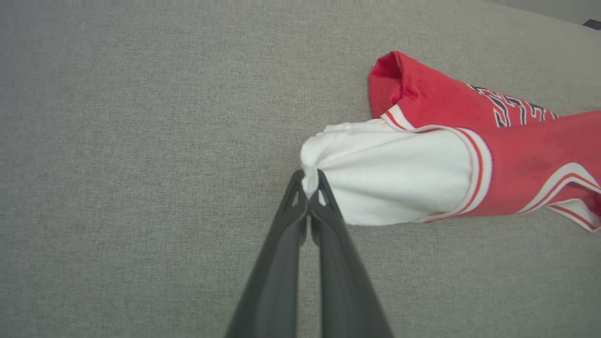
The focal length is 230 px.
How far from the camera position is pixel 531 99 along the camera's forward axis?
260 mm

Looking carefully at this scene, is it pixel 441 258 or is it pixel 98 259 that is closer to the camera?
pixel 98 259

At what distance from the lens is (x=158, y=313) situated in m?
0.155

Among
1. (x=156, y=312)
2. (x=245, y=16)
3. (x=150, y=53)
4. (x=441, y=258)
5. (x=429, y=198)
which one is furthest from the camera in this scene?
(x=245, y=16)

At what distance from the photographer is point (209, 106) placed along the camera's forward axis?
20.1cm

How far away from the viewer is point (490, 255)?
196 millimetres

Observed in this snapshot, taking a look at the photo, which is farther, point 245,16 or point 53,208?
point 245,16

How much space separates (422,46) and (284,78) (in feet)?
0.563

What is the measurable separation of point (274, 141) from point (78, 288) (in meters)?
0.178

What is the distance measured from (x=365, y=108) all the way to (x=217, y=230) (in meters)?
0.170

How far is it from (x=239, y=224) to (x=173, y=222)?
0.049 m

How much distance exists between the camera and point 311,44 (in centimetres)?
23.9

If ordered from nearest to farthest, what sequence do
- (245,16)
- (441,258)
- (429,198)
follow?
(429,198) < (441,258) < (245,16)

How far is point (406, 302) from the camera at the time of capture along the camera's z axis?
0.178 metres

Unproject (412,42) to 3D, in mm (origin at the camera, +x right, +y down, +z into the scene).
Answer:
(130, -139, 263)

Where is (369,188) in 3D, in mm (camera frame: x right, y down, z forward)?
(35, 14, 115)

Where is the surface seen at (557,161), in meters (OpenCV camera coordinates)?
(0.204, 0.001, 0.172)

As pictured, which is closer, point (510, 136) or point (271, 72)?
point (510, 136)

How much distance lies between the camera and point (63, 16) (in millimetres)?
224

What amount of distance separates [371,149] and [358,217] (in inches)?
1.45

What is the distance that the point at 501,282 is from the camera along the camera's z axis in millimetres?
192

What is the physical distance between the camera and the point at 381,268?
18.1 cm

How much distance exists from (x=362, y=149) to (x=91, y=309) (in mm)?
210
